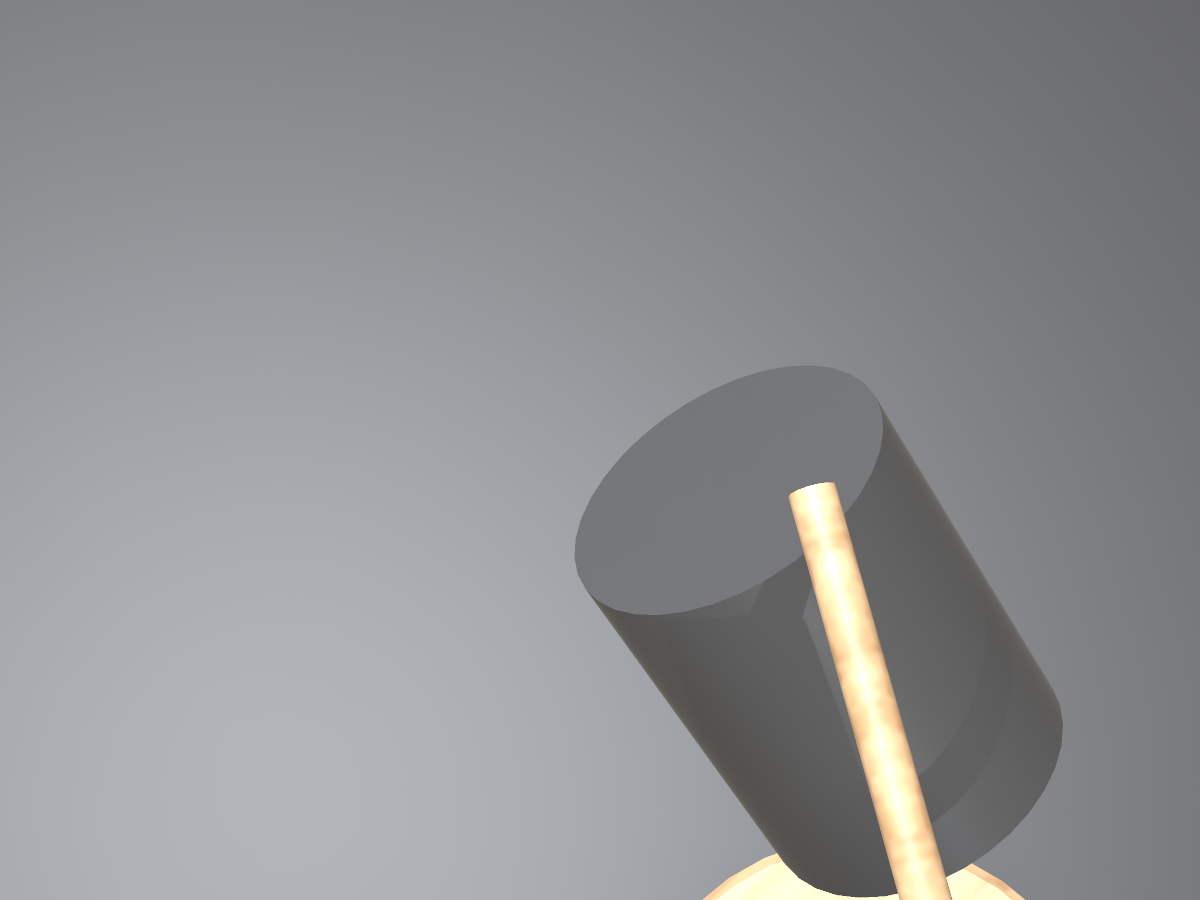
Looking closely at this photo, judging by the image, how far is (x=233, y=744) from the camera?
2.531 feet

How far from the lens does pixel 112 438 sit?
2.632 ft

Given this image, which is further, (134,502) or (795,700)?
(134,502)

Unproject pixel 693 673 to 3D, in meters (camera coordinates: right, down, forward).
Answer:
(0.020, 0.048, 0.565)

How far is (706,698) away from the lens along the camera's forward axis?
1.871 feet

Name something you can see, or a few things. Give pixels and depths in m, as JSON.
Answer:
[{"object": "mug", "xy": [761, 642], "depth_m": 0.554}]

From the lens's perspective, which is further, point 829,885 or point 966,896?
point 966,896

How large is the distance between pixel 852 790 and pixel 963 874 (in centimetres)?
17.3

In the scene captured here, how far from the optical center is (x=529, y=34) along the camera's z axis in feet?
2.76

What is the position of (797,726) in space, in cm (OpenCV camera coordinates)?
(4.2, 5.9, 56.8)

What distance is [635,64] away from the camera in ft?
2.75

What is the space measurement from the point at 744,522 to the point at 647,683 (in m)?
0.22

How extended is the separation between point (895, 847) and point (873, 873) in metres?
0.08

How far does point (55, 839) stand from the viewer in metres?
0.76

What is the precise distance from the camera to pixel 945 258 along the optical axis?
2.668 ft

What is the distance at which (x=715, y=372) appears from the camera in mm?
804

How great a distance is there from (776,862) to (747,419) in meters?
0.20

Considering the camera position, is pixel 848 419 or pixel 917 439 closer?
pixel 848 419
